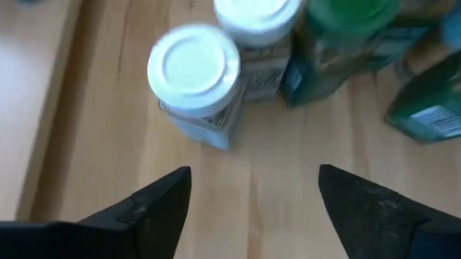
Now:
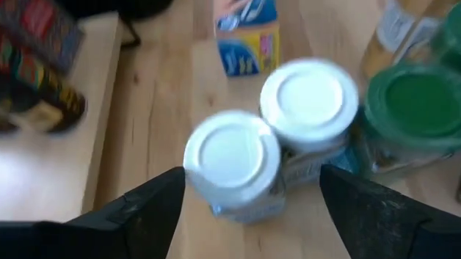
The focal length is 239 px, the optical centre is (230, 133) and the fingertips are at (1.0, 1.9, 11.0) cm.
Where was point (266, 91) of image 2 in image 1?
out of view
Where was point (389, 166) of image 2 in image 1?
[329, 60]
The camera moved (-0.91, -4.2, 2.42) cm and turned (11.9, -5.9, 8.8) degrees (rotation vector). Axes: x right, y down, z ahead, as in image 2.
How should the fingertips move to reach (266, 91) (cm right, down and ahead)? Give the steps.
Match in image 1: out of view, so can't triangulate
Depth ~ 12.1 cm
Right of the camera = (x - centre x) * depth / focal length = (266 - 230) * 12.1 / 239 = 1.8 cm
Down from the camera = (y - centre y) * depth / focal length = (91 - 133) * 12.1 / 239 = -2.1 cm
Offset = (right, down, depth) - fingertips = (1.8, -2.1, 12.1) - (1.0, 1.9, 11.0) = (0.8, -4.0, 1.1) cm
Between the fingers? no
